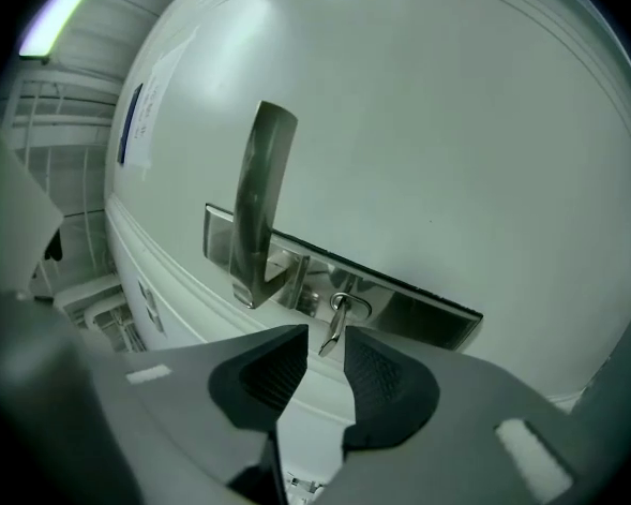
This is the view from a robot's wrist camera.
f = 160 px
Prompt: Estimate, in the real 3D scene, the distance from pixel [330, 165] to pixel [199, 235].
Response: approximately 18.5 centimetres

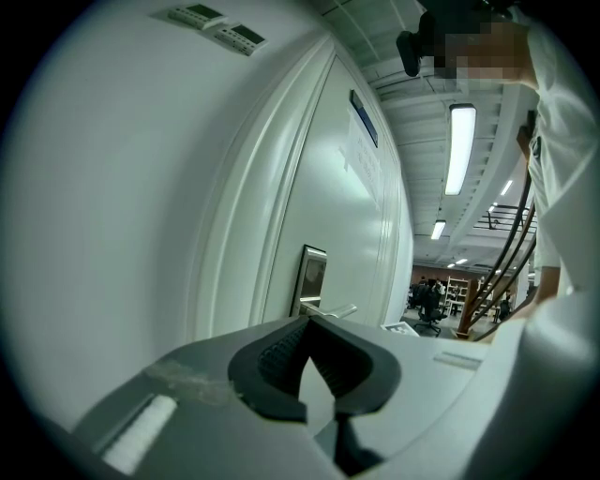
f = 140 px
Prompt: Estimate, in the real 3D scene, the distance from pixel [268, 199] to pixel [380, 216].
Response: approximately 58.4 centimetres

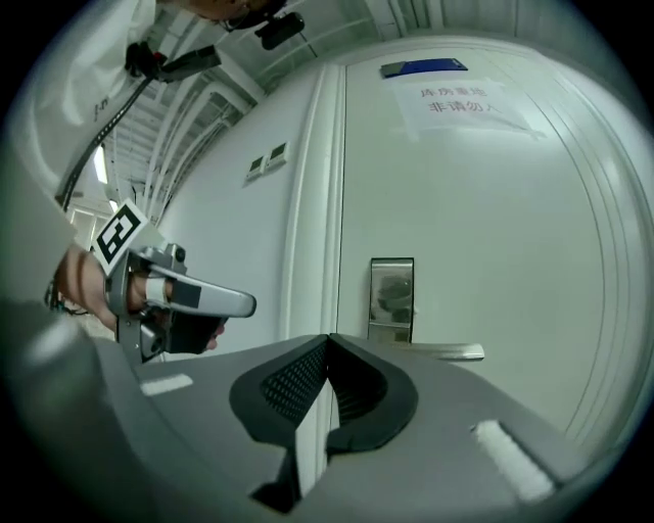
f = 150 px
Prompt: Estimate, in the real 3D scene, the distance from pixel [282, 162] to pixel [355, 140].
Response: approximately 22.3 centimetres

